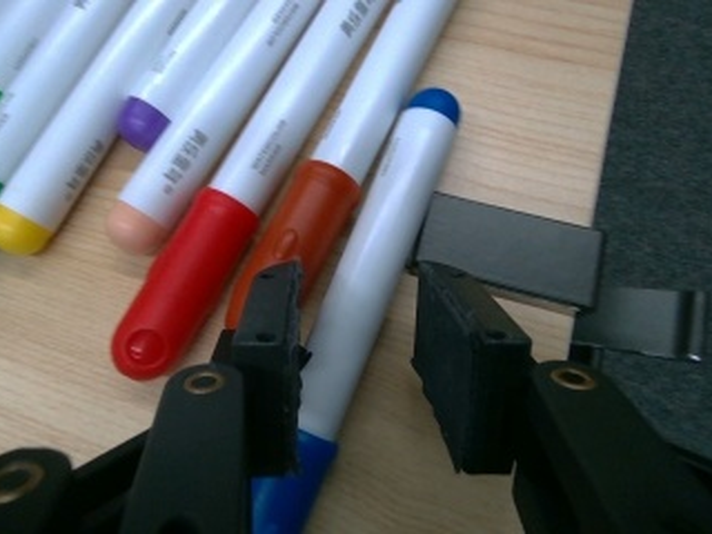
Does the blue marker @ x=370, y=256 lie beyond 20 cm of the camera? no
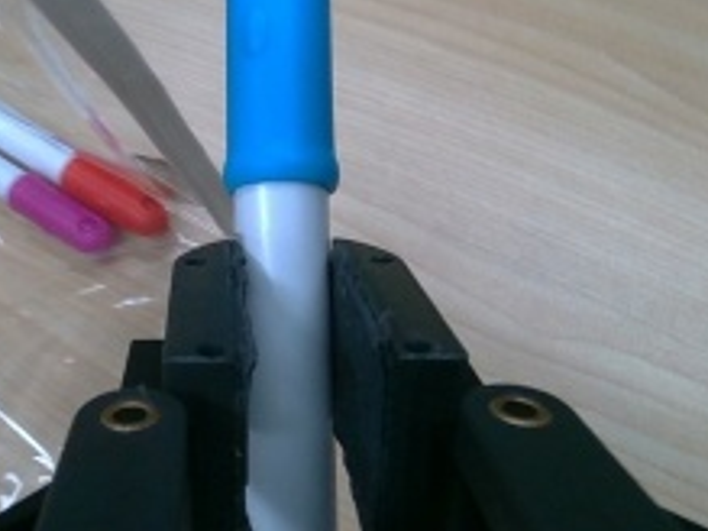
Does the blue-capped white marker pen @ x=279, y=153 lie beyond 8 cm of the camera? yes
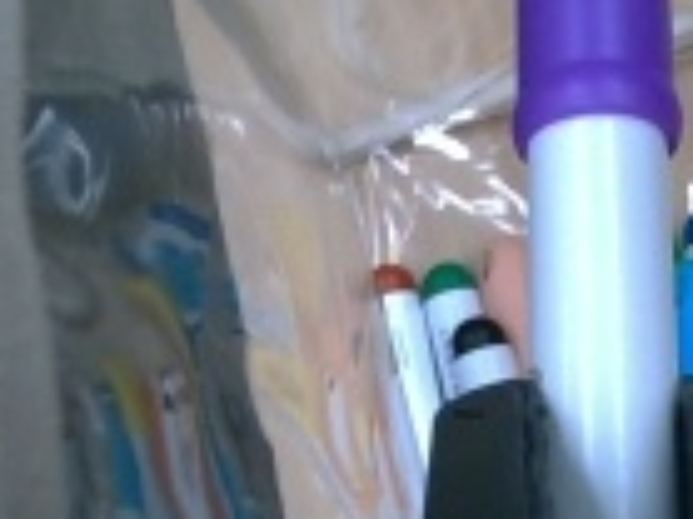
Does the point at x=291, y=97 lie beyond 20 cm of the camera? yes
